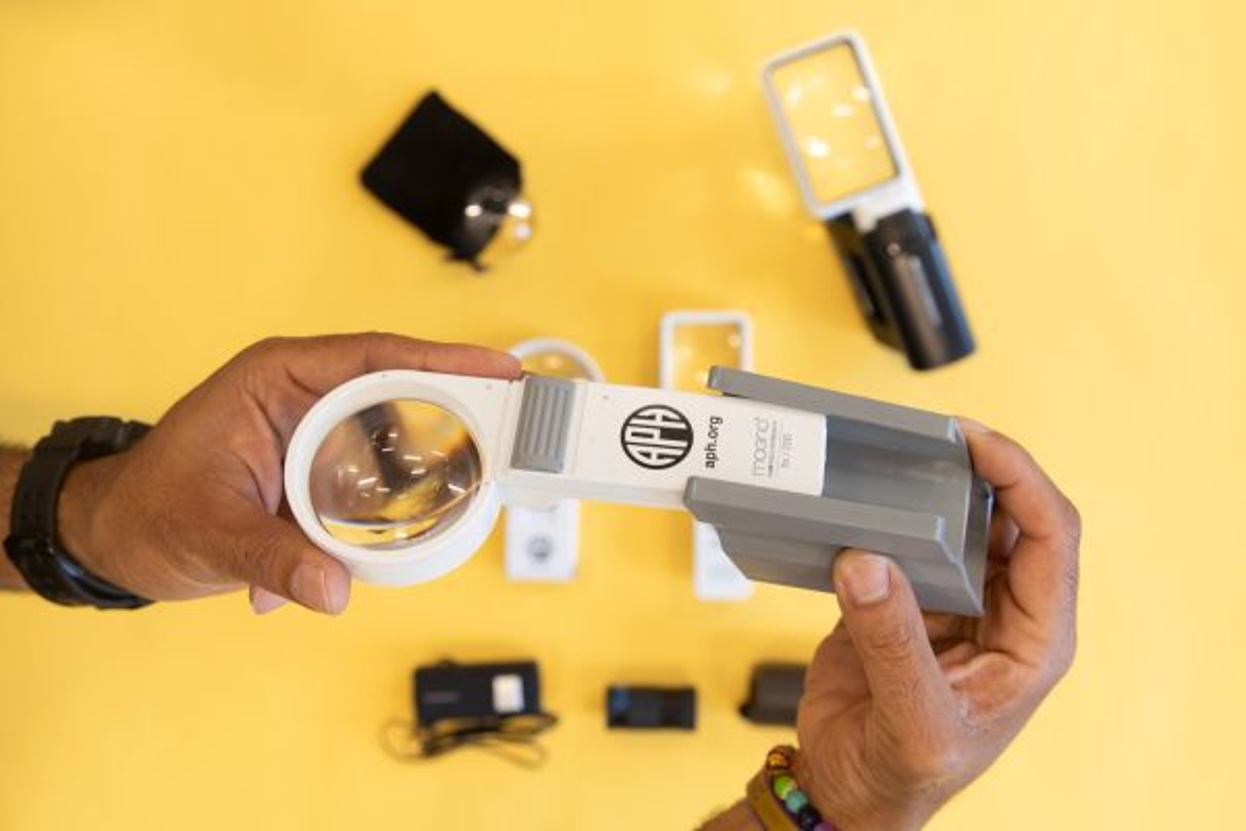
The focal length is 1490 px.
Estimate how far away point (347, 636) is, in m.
0.604
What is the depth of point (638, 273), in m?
0.612
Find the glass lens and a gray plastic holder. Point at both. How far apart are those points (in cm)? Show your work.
Glass lens: at (393, 474), depth ≈ 46.2 cm
Gray plastic holder: at (858, 497), depth ≈ 44.7 cm
Offset across the image ≈ 14.2 cm
Depth offset = 46.2 − 44.7 = 1.5 cm
Distance = √(offset across the image² + depth offset²) = √(14.2² + 1.5²) = 14.3 cm
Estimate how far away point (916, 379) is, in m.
0.602
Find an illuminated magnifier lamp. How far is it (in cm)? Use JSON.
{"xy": [640, 449], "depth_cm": 43.5}
